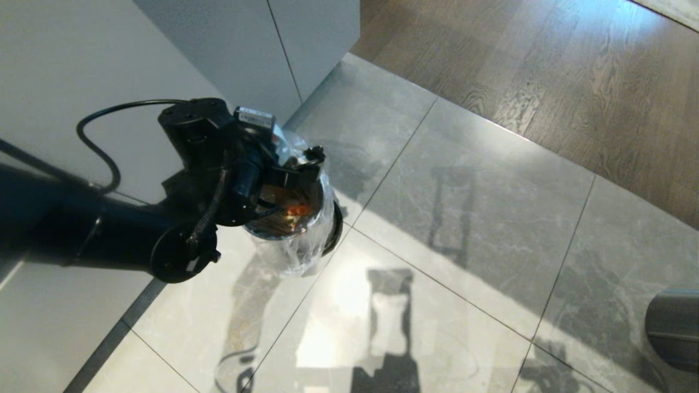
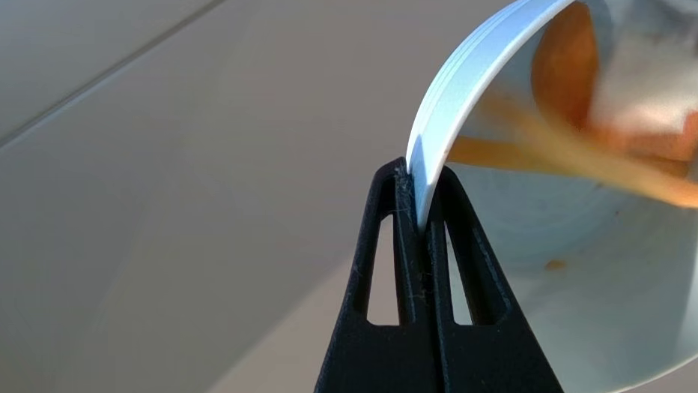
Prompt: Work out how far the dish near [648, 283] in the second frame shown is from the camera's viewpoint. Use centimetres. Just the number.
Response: 15.1

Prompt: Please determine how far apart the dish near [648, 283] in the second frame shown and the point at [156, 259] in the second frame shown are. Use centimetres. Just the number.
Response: 27.5

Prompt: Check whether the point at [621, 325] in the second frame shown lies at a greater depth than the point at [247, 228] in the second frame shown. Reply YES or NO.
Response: NO.

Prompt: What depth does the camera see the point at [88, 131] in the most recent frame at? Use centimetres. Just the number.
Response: 33.8

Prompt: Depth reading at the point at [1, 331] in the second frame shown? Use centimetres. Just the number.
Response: 30.6

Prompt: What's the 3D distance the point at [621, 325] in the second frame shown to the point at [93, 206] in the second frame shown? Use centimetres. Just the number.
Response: 30.9

